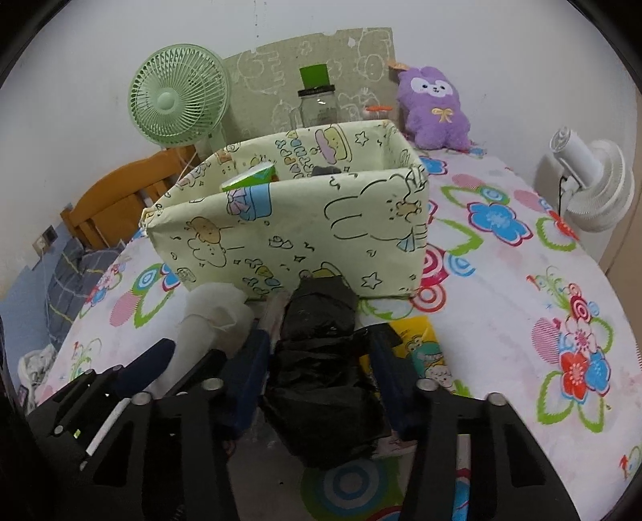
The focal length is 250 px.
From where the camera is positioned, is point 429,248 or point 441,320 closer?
point 441,320

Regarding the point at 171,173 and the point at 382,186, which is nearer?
the point at 382,186

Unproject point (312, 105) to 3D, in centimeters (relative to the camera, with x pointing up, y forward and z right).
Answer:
(30.5, 36.9, -1.1)

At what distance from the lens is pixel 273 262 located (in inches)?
6.22

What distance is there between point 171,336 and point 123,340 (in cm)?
7.6

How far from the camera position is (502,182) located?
0.271m

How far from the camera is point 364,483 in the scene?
0.301 feet

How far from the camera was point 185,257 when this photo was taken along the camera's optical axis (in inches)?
6.52

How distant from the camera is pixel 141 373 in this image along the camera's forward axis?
0.112 metres

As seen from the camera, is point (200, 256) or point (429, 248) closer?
point (200, 256)

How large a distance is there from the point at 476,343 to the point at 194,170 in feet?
0.906

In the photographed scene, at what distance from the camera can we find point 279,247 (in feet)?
0.483

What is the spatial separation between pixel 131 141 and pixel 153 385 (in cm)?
80.7

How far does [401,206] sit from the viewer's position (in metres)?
0.118

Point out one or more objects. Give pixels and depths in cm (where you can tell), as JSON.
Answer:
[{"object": "green carton", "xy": [253, 178], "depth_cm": 20.4}, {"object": "purple plush", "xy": [437, 109], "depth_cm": 34.7}, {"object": "yellow cartoon packet", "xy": [421, 352], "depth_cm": 11.5}, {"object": "white fan", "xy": [590, 189]}, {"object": "bin", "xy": [301, 225], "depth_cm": 13.2}]

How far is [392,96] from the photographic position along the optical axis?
44.3 cm

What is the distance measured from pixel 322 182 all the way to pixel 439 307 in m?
0.117

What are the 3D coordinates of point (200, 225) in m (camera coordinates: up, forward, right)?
(0.031, 0.141, -0.074)
